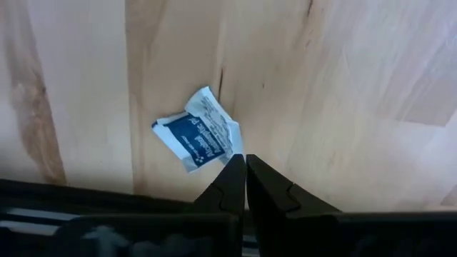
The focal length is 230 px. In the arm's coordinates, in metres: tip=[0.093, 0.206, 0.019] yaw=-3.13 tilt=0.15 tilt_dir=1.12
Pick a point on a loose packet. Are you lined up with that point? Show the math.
Loose packet: at (230, 141)
Spot straight below the gripper: (249, 136)
Error right in the picture: about -0.010 m
Error up in the picture: about -0.001 m
Picture right, in the arm's axes = (cos(yaw), sin(yaw)) = (cos(-3.13), sin(-3.13)) = (-1.000, -0.012)
Picture up, in the arm's axes = (-sin(yaw), cos(yaw)) = (0.012, -1.000)
Move = error right * picture right + error up * picture up = -0.010 * (-1.000, -0.012) + (-0.001) * (0.012, -1.000) = (0.010, 0.001) m
Target = tip + move = (0.093, 0.206) + (0.010, 0.001) = (0.103, 0.207) m
Length of the move = sqrt(0.010^2 + 0.001^2) = 0.010 m
Lined up (within 0.02 m)? 0.010 < 0.02, so yes
